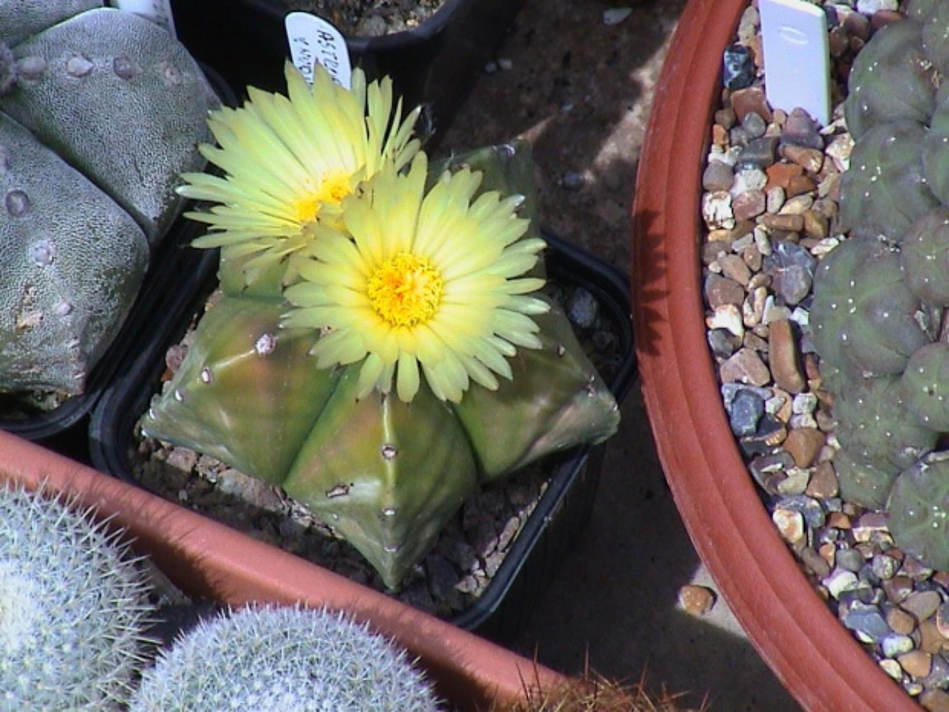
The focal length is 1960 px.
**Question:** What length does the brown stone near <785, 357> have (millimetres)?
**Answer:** 15 mm

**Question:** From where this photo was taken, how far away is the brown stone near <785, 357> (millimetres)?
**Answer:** 414 mm

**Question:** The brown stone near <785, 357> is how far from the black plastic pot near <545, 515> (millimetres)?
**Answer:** 61 mm

